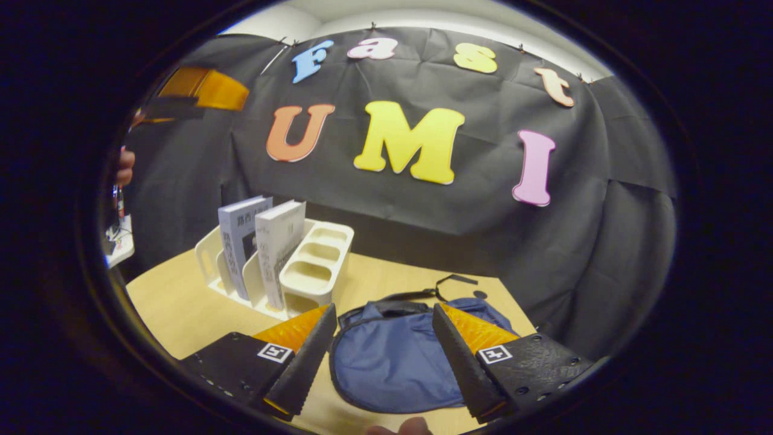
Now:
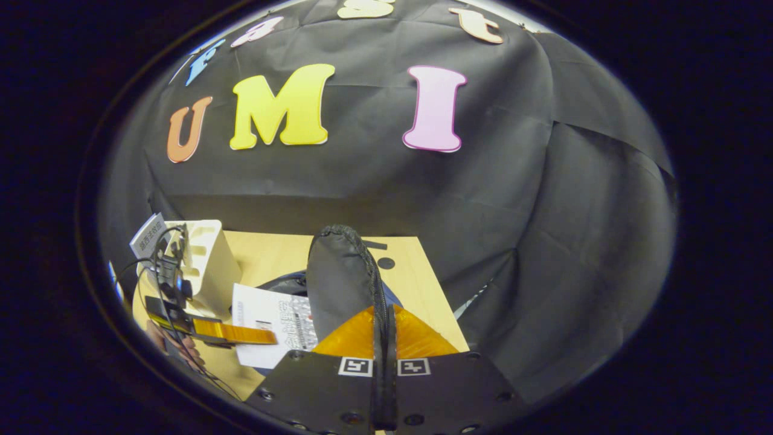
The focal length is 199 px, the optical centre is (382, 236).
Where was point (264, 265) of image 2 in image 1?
[368, 284]
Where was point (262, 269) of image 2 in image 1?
[366, 288]
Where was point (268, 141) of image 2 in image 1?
[397, 170]
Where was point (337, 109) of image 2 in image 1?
[463, 156]
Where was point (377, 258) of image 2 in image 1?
[472, 291]
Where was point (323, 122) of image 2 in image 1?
[451, 165]
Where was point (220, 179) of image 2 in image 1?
[332, 191]
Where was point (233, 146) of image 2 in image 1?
[357, 164]
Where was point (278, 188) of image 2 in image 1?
[397, 214]
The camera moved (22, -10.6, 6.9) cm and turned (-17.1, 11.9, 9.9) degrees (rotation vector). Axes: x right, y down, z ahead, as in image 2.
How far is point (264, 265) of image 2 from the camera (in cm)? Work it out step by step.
Match in image 1: (368, 284)
Lens distortion: too large to triangulate
Estimated depth ≈ 56.2 cm
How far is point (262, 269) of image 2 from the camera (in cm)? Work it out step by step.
Match in image 1: (366, 288)
Lens distortion: too large to triangulate
Estimated depth ≈ 54.5 cm
